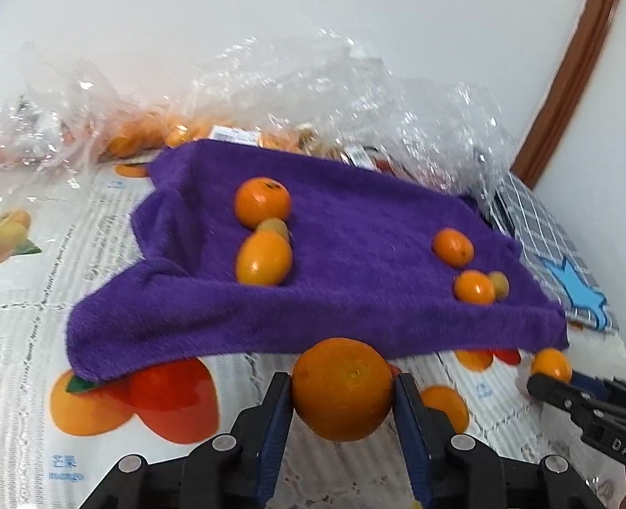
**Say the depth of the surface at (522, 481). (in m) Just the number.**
0.053

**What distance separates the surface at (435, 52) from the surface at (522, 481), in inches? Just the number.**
23.1

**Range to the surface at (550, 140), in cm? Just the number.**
57.0

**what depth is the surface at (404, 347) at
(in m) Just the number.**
0.185

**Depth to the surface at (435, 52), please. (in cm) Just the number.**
44.7

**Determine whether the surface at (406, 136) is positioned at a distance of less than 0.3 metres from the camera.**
No

